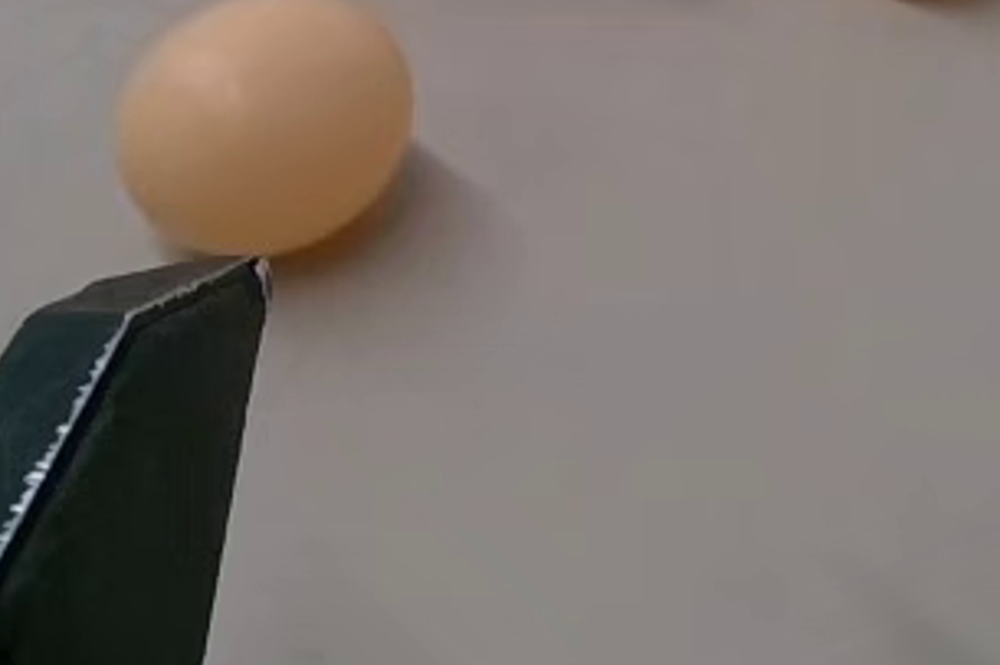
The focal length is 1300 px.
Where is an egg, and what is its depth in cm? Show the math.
Position in the image: (263, 122)
Edge pixels: (119, 122), (411, 122)
Apparent size = 411 − 119 = 292 px
Actual size ≈ 4.3 cm
Depth = focal length × actual size / apparent size = 1300 × 4.3 / 292 = 19.1 cm
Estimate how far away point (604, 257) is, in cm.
20.9
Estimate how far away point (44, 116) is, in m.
0.23
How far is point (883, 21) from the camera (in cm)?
27.3
